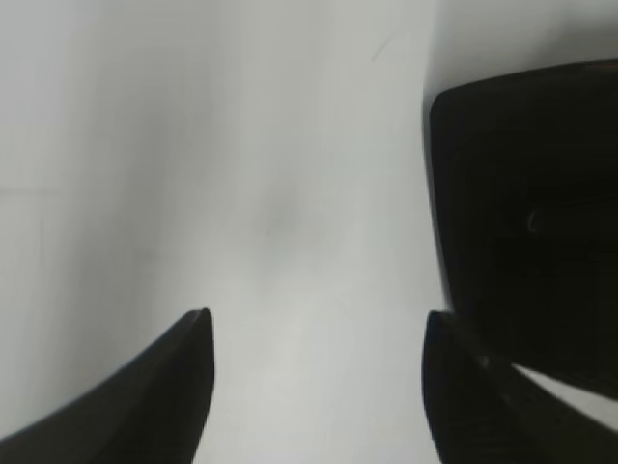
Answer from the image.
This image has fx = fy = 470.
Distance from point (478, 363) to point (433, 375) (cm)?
2.2 cm
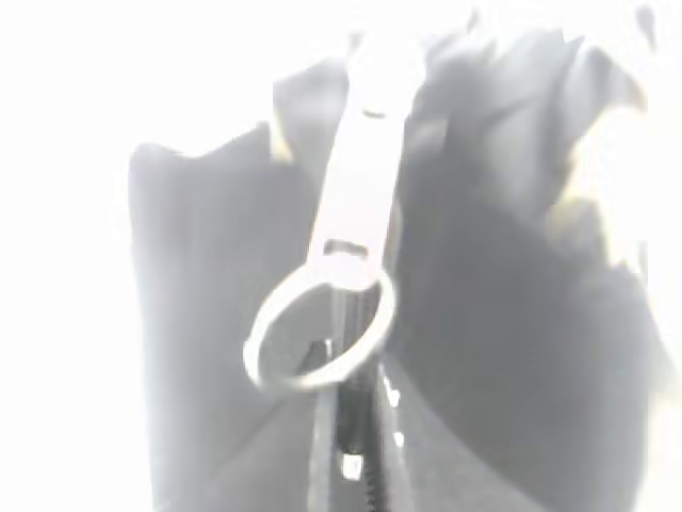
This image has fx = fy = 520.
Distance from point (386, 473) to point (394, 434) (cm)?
0.9 cm
